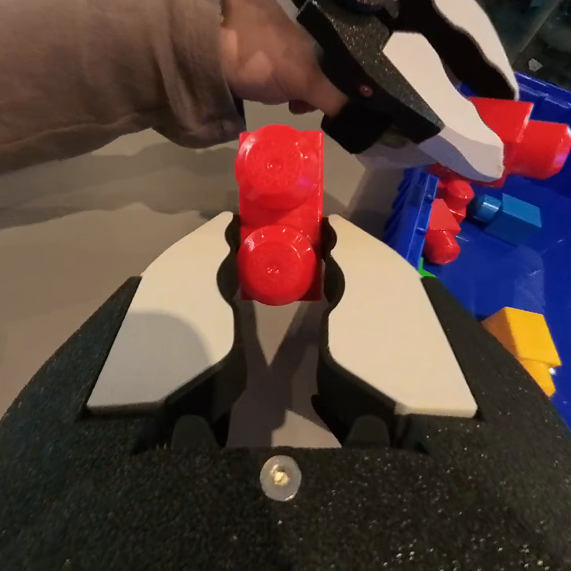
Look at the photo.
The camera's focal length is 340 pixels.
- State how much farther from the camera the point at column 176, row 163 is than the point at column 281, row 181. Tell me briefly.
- Just about 209 millimetres.
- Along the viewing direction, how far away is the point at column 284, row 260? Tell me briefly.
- I'd estimate 106 millimetres.
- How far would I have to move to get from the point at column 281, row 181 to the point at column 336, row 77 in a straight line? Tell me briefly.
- approx 55 millimetres
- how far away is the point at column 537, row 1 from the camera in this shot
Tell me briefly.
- The depth is 3032 millimetres.
